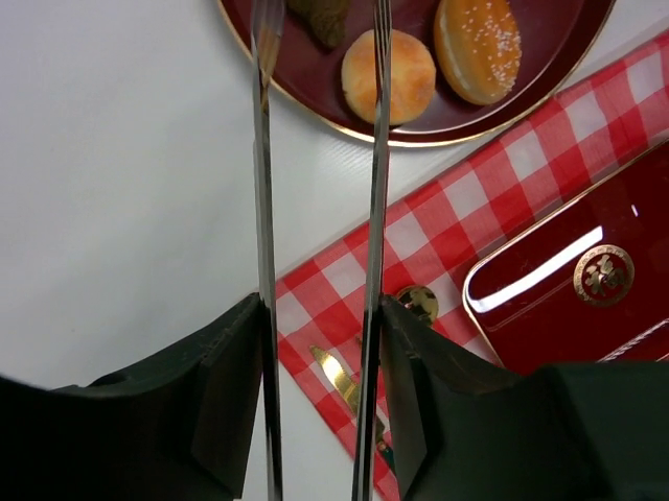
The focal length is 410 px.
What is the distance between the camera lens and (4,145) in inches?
11.66

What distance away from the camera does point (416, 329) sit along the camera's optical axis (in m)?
0.104

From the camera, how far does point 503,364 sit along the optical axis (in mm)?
358

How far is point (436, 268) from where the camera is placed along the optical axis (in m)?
0.340

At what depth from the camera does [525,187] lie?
331 mm

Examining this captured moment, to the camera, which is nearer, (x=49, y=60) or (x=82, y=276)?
(x=49, y=60)

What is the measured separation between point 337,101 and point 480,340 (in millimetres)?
233

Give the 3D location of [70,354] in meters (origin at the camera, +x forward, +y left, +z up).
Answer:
(0.331, 0.219, -0.085)

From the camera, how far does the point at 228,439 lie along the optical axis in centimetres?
9.9

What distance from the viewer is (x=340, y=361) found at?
0.349m

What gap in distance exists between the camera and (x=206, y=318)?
335 millimetres

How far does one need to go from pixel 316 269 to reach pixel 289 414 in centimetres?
13.4

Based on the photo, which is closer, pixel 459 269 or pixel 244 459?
pixel 244 459

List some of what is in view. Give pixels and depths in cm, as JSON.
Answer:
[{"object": "bun", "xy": [406, 78], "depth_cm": 27.7}]

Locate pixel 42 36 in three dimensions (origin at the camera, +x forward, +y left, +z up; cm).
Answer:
(28.4, 20.7, 15.1)

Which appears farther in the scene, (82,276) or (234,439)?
(82,276)

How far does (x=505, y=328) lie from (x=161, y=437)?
1.117 feet

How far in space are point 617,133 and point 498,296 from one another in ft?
0.538
